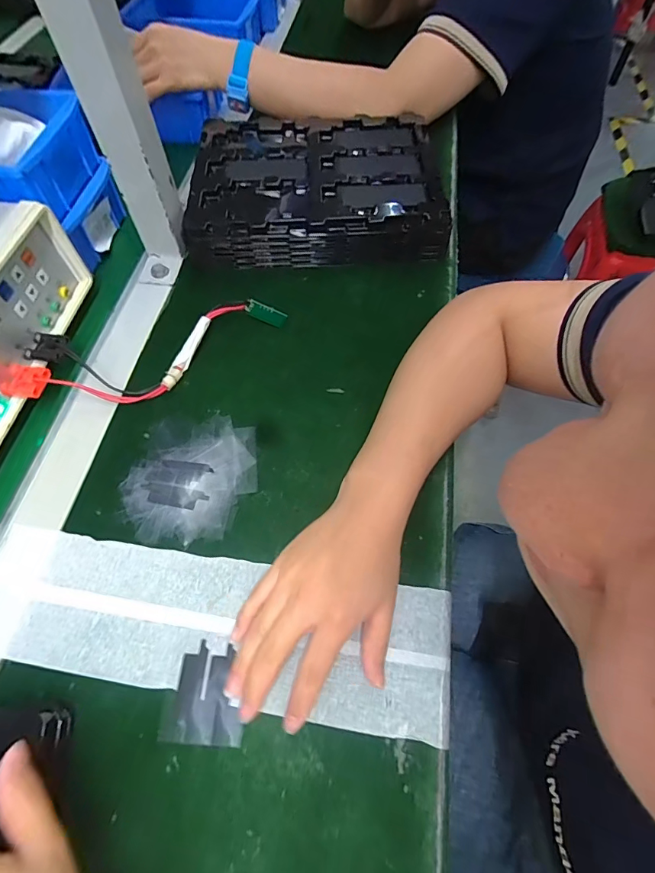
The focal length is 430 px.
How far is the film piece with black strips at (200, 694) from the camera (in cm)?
28.1
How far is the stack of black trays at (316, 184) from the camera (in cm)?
49.9
